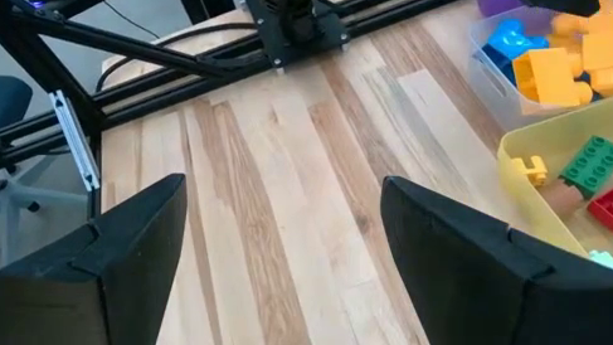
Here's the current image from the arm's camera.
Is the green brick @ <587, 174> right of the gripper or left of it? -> right
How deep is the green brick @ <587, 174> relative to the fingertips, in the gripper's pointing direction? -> 0.268 m
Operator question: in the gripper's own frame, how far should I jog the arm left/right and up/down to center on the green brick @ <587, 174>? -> 0.331 m to the right, then 0.138 m down
